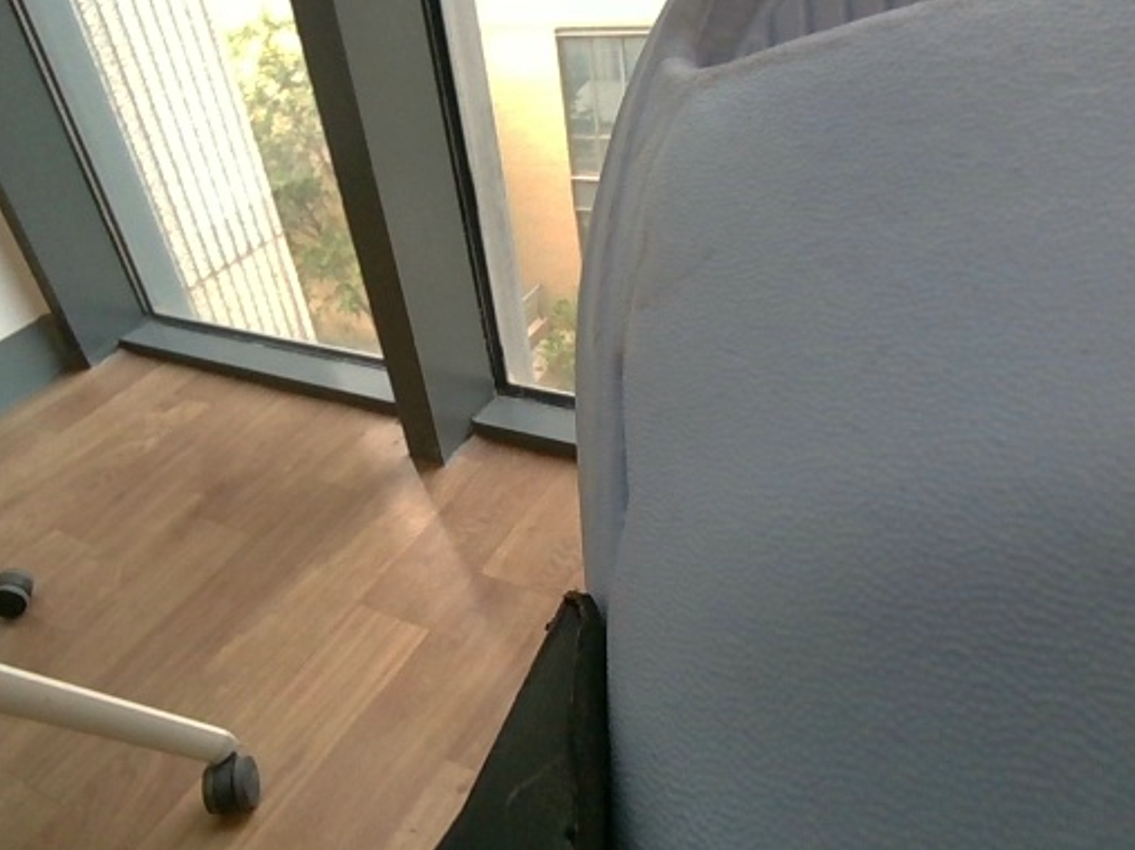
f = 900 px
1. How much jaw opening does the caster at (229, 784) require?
4.9 cm wide.
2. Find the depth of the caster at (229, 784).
It's about 78.4 cm away.
